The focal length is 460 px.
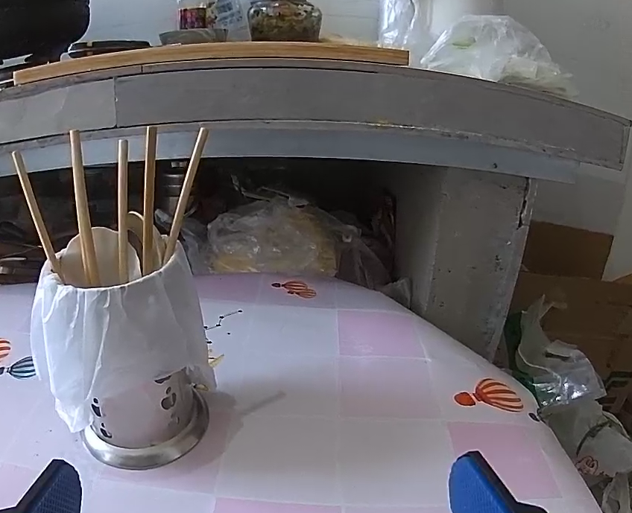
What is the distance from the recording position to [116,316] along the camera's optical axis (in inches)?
10.64

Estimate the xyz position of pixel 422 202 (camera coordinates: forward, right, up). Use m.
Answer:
(0.646, 0.153, 0.081)

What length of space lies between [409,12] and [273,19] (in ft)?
0.87

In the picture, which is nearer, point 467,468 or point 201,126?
point 467,468

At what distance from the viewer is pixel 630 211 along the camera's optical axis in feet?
3.68

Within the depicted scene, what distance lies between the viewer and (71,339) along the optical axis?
0.878 ft

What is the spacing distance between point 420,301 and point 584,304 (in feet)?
1.43

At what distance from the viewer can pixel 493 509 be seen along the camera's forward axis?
0.270 feet

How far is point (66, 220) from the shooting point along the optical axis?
0.85 metres

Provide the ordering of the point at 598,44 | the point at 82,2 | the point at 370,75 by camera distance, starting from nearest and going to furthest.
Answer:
1. the point at 370,75
2. the point at 82,2
3. the point at 598,44

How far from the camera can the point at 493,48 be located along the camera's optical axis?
1.757 feet

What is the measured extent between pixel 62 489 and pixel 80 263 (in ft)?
0.87

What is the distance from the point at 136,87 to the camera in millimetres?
434

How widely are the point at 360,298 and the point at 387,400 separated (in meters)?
0.20

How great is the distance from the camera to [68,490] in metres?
0.09

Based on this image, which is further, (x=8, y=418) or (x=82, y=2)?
(x=82, y=2)

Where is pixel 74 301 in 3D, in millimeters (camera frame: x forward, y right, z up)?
(265, -155, -25)
